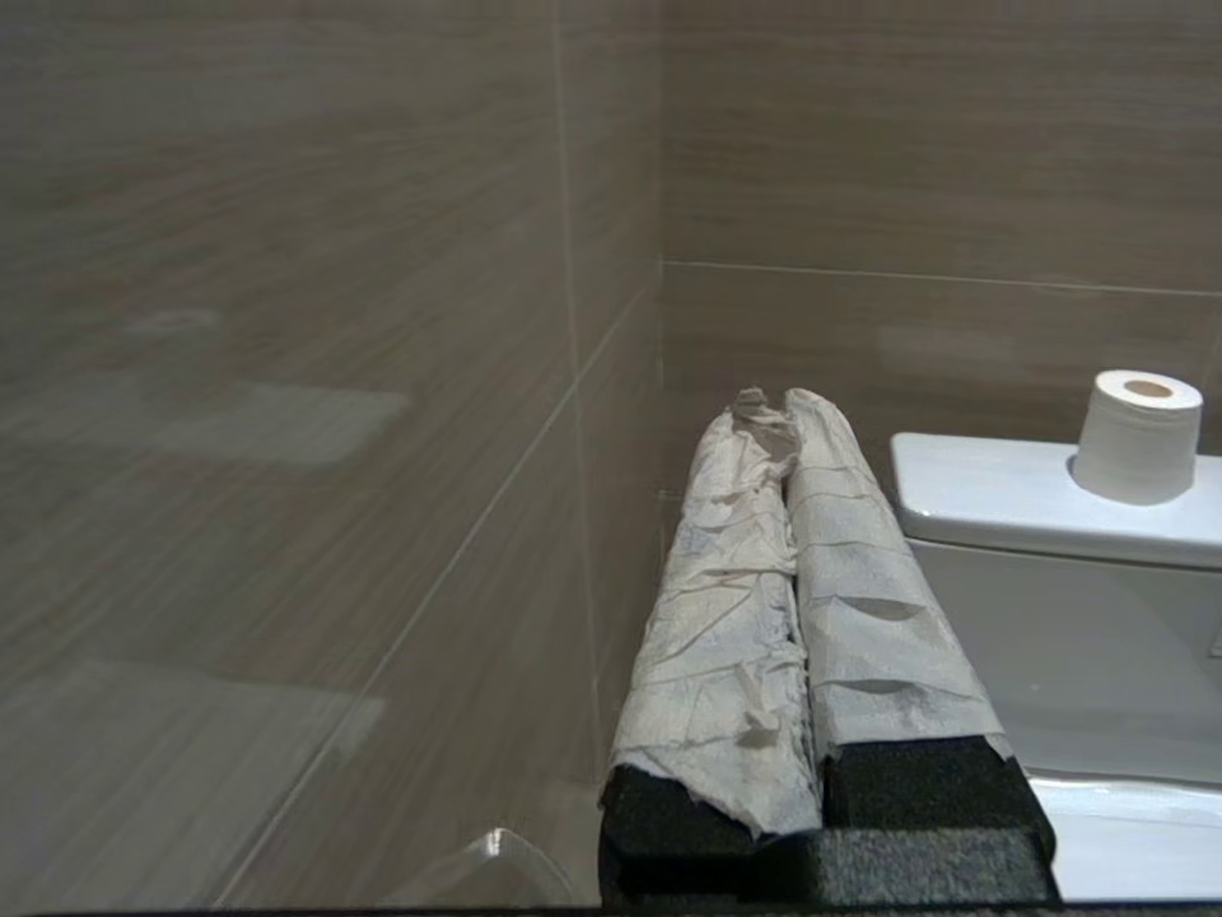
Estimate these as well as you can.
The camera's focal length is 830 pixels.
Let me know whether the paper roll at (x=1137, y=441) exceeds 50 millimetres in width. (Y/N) Y
